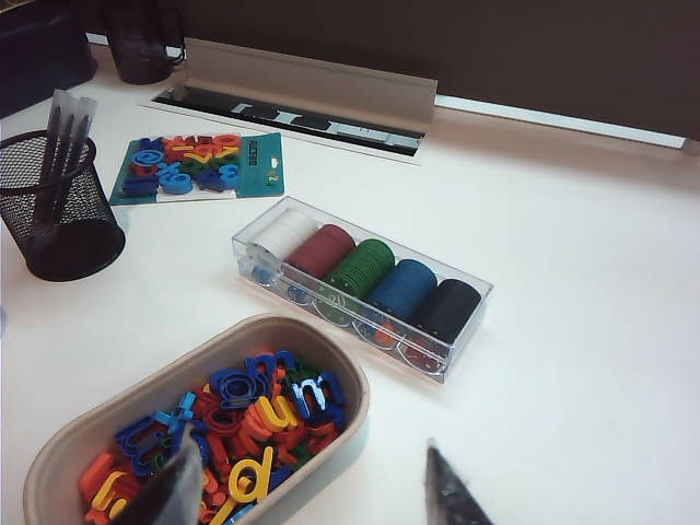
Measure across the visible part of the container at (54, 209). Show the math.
Actual span ≈ 12.9 cm
Opposite edges: (32, 133), (80, 278)
Apparent span = √((80 - 32)² + (278 - 133)²) = 153 px
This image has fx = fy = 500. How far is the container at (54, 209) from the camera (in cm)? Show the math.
Depth = focal length × actual span / apparent span = 500 × 12.9 / 153 = 42.2 cm
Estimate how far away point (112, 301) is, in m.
0.417
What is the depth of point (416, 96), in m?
0.641
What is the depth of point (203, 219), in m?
0.499
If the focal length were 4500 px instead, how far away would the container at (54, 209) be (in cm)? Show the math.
Depth = focal length × actual span / apparent span = 4500 × 12.9 / 153 = 379.4 cm
